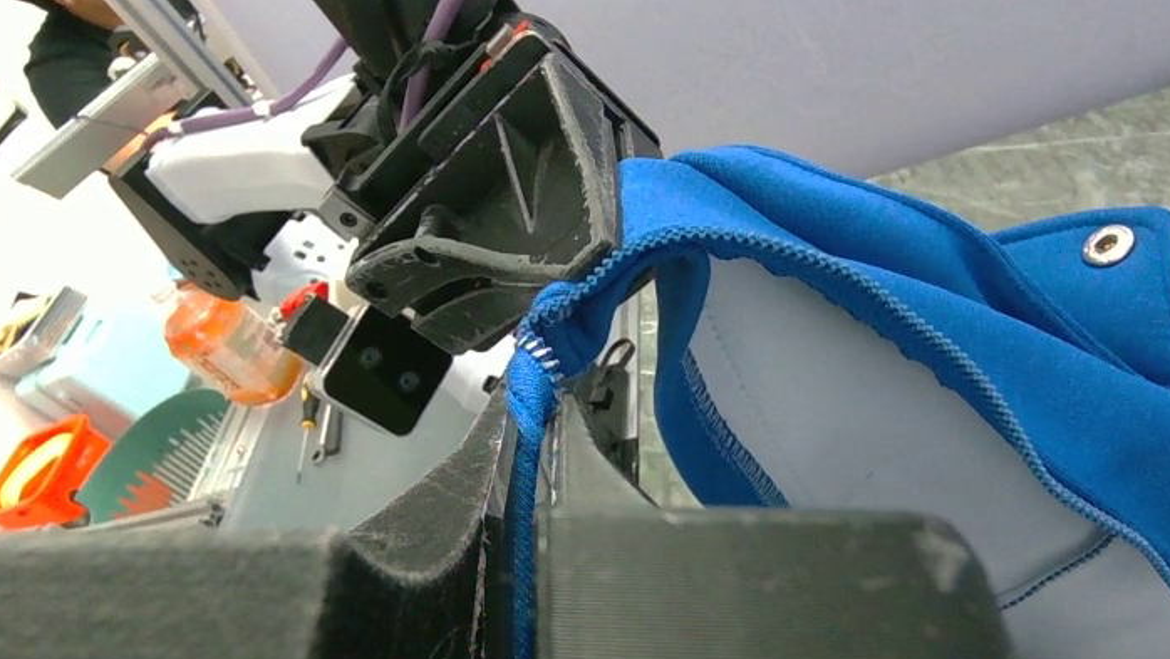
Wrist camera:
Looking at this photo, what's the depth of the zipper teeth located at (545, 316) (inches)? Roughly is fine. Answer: Roughly 6 inches.
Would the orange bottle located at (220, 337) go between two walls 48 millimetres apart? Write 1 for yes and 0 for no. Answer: 0
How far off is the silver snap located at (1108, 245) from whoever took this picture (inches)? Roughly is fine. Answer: Maybe 8 inches.
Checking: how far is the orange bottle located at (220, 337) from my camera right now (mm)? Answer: The camera is 844 millimetres from the orange bottle located at (220, 337).
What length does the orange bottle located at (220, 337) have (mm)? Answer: I'd say 174 millimetres.
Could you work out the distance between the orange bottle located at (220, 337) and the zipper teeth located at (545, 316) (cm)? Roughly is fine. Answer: ~81 centimetres
